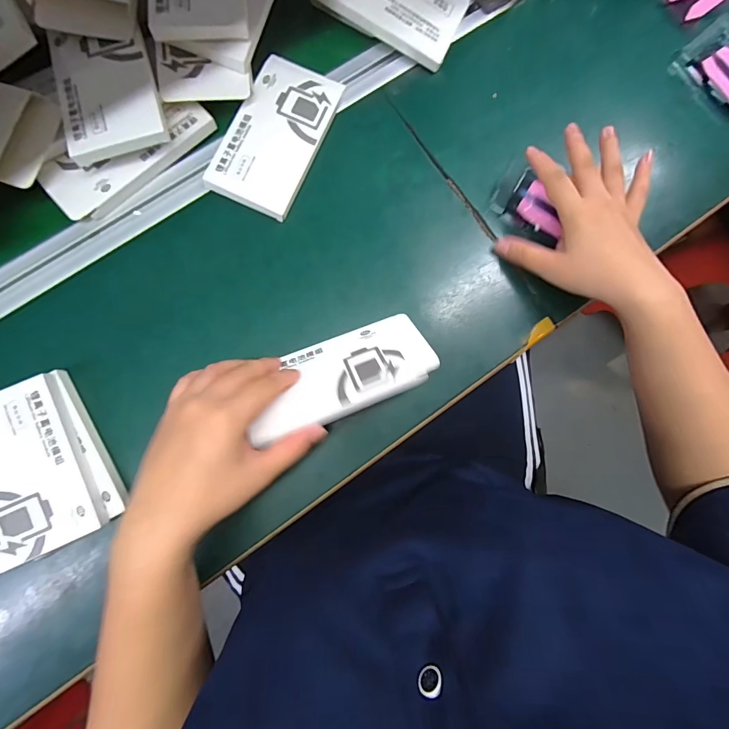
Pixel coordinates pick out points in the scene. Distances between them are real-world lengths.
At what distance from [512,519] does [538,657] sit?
0.259ft

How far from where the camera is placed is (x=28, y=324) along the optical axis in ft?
1.12

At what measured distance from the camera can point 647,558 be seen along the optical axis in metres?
0.21

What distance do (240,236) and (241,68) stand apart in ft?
0.49

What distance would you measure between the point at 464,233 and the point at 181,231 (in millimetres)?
275

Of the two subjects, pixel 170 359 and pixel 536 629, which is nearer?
pixel 536 629

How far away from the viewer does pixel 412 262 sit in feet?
1.21

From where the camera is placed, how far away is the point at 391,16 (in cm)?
36.9

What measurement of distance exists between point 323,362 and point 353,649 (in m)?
0.20

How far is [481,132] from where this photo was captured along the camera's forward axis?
383 mm

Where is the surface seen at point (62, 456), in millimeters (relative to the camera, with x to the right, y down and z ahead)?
(-245, 75, 307)

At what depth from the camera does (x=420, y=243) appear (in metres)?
0.37

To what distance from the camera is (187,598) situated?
0.26 metres

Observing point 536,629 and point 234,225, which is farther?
point 234,225

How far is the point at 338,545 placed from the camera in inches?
10.22

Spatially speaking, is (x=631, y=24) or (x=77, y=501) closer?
(x=77, y=501)

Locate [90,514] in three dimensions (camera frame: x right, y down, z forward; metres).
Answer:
(-0.222, 0.121, 0.305)

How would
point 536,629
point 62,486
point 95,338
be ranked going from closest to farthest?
point 536,629
point 62,486
point 95,338

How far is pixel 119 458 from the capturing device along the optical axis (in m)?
0.33

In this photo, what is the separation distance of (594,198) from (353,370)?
259 mm

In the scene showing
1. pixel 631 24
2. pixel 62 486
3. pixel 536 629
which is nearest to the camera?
pixel 536 629

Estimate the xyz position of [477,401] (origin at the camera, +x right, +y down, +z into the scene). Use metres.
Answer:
(0.147, 0.048, 0.492)

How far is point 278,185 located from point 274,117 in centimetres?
6.6
